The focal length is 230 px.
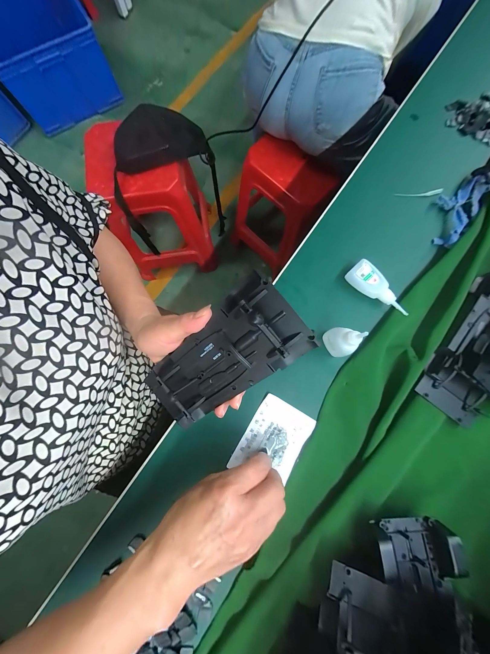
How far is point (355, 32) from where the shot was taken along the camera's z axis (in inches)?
17.54

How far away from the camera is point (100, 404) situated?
0.225 metres

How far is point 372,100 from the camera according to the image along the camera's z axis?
47.4 cm

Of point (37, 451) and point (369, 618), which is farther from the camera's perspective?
point (369, 618)

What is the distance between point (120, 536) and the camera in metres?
0.253

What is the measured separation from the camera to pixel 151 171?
2.118 ft

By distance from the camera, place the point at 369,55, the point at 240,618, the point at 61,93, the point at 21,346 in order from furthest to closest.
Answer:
the point at 61,93 > the point at 369,55 > the point at 240,618 > the point at 21,346

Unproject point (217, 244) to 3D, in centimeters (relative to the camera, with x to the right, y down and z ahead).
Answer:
(-13.6, -41.1, 113.5)

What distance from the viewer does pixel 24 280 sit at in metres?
0.169

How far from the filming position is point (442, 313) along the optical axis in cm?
28.3

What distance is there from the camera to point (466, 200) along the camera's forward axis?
1.041 ft

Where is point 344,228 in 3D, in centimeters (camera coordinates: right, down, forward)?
(17.0, -16.9, 38.7)

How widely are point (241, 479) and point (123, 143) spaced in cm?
82.6

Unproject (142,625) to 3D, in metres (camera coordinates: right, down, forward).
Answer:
(-0.075, 0.219, 0.166)

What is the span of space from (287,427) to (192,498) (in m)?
0.128

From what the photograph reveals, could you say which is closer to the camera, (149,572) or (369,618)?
(149,572)

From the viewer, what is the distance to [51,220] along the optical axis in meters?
0.191

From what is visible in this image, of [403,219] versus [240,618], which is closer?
[240,618]

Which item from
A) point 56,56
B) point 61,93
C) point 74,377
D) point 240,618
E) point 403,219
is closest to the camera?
point 74,377

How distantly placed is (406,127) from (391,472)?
48.8 centimetres

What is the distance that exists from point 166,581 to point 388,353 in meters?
0.311

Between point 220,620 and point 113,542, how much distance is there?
13.8 centimetres

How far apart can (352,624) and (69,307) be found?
14.41 inches
